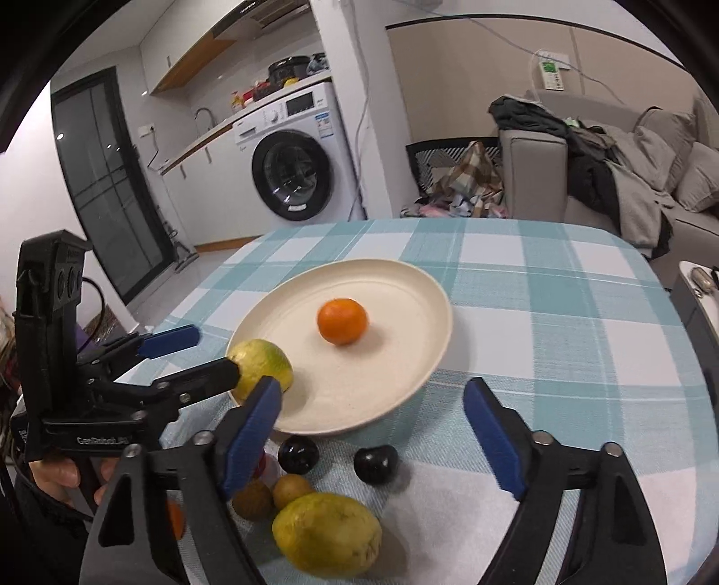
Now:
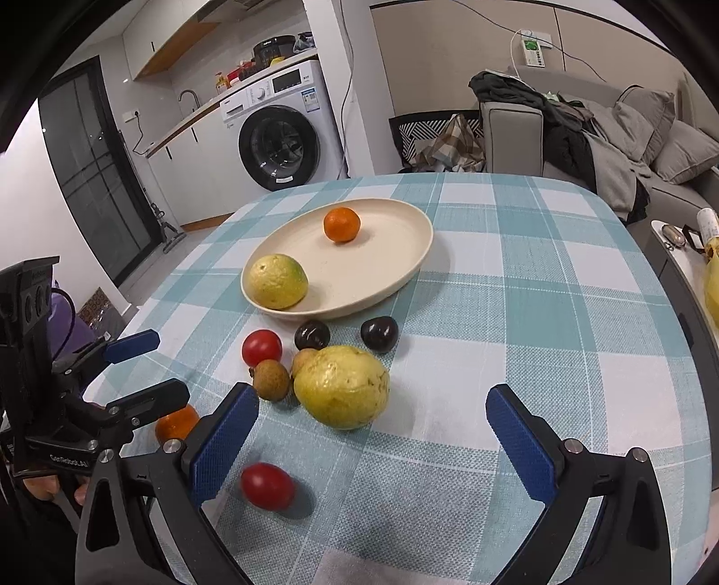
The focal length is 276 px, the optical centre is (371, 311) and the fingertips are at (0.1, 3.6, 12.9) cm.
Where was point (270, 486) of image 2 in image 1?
out of view
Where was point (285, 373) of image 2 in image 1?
[267, 494]
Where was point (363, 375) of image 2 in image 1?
[347, 548]
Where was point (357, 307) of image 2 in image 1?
[352, 428]
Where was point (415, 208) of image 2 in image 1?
[429, 277]
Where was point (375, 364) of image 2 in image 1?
[362, 528]
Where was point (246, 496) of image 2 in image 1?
out of view
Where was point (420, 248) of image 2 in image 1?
[434, 347]
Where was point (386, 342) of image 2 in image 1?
[383, 476]
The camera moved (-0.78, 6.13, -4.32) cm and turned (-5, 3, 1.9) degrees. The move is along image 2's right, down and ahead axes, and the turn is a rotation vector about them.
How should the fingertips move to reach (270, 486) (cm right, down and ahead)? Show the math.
In image 1: out of view, so can't triangulate
Depth by eye ≈ 11.6 cm
Right of the camera ≈ -5.3 cm
Down from the camera ≈ 9.1 cm
Offset = (right, down, depth) − fingertips = (-5.3, 9.1, 11.6) − (0.1, 3.6, 12.9) = (-5.4, 5.5, -1.3) cm
Is that point where the fingertips would close? no
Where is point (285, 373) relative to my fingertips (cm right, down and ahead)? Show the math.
In image 1: (267, 494)
Lens distortion: too large to triangulate
Depth by eye ≈ 17.8 cm
Right of the camera ≈ -5.9 cm
Down from the camera ≈ 4.2 cm
Offset = (right, down, depth) − fingertips = (-5.9, 4.2, 17.8) − (0.1, 3.6, 12.9) = (-6.0, 0.6, 4.9) cm
Is that point where the fingertips would close? no
